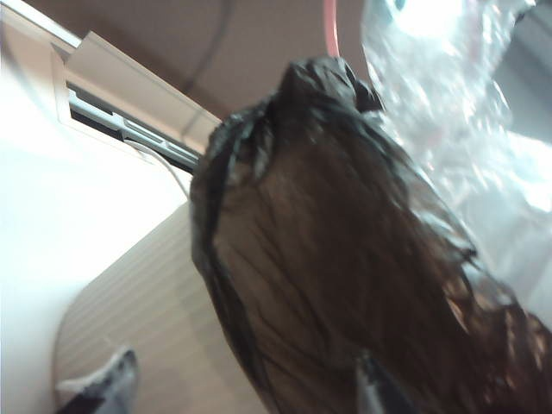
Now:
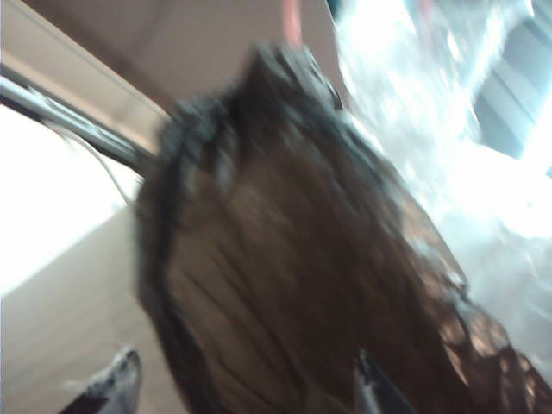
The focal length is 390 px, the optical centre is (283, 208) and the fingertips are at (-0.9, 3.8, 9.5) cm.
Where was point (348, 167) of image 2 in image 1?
[362, 154]
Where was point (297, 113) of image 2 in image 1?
[320, 112]
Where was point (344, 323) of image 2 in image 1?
[359, 281]
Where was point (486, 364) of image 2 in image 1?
[488, 316]
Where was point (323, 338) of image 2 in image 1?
[343, 294]
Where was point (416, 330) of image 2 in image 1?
[420, 286]
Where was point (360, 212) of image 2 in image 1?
[371, 189]
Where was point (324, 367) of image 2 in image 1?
[344, 318]
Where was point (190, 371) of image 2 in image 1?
[233, 317]
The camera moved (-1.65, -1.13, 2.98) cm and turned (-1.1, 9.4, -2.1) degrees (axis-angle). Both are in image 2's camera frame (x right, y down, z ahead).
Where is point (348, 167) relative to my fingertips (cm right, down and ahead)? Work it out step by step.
Same point in image 1: (362, 154)
Lens distortion: small
With the camera's turn undone = (362, 154) rotated by (1.1, -9.4, 2.1) degrees = (299, 149)
Disparity in x = 299 − 348 = -49 px
Pixels from centre = 299 − 283 = 16 px
Depth = (focal length × move right − pixels from centre × move ahead) ÷ disparity = (390 × (-1.65) − 16 × 2.98) ÷ (-49) = (-643.5 − 47.68) ÷ (-49) = -691.18 ÷ (-49) = 14.1 cm
Right of the camera = (x − centre x) × depth ÷ focal length = (348 − 283) × 14.1 ÷ 390 = 2.4 cm
Down from the camera = (y − centre y) × depth ÷ focal length = (167 − 208) × 14.1 ÷ 390 = -1.5 cm
From the fingertips = (right, down, depth) − fingertips = (2.4, -1.5, 14.1) − (-0.9, 3.8, 9.5) = (3.3, -5.3, 4.6) cm
Would closing now pinch that exact spot? no
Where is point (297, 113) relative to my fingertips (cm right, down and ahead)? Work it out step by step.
Same point in image 1: (320, 112)
Lens distortion: small
With the camera's turn undone = (320, 112) rotated by (1.1, -9.4, 2.1) degrees = (260, 105)
Disparity in x = 260 − 297 = -37 px
Pixels from centre = 260 − 283 = -23 px
Depth = (focal length × move right − pixels from centre × move ahead) ÷ disparity = (390 × (-1.65) − (-23) × 2.98) ÷ (-37) = (-643.5 − (-68.54)) ÷ (-37) = -574.96 ÷ (-37) = 15.5 cm
Right of the camera = (x − centre x) × depth ÷ focal length = (297 − 283) × 15.5 ÷ 390 = 0.6 cm
Down from the camera = (y − centre y) × depth ÷ focal length = (113 − 208) × 15.5 ÷ 390 = -3.8 cm
From the fingertips = (right, down, depth) − fingertips = (0.6, -3.8, 15.5) − (-0.9, 3.8, 9.5) = (1.5, -7.6, 6.0) cm
Would closing now pinch that exact spot? no
